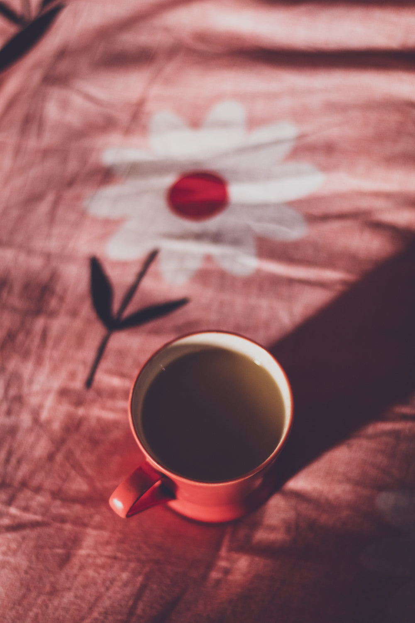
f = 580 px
What's the distance between the dark liquid in mug @ column 212, row 416 and the mug base @ column 228, row 508? No need to be exact. -> The Euclidean distance from the dark liquid in mug @ column 212, row 416 to the mug base @ column 228, row 508 measures 5 cm.
What's the distance between the mug rim @ column 208, row 482 and the pink mug @ column 205, row 428? No need to be exact. -> The Euclidean distance from the mug rim @ column 208, row 482 to the pink mug @ column 205, row 428 measures 5 cm.
What's the distance between the spot at pixel column 292, row 331 and the spot at pixel column 400, row 91? No need to be exact. -> The Euclidean distance from the spot at pixel column 292, row 331 to the spot at pixel column 400, row 91 measures 23 cm.
What's the distance between the spot at pixel column 301, row 156 and the spot at pixel column 64, row 325? No need to be exact. -> The Euclidean distance from the spot at pixel column 301, row 156 to the spot at pixel column 64, row 325 measures 23 cm.
